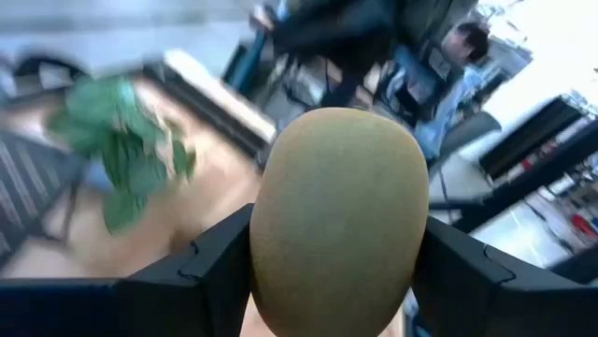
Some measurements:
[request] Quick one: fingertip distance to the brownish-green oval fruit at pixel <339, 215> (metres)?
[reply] My estimate: 0.035 m.
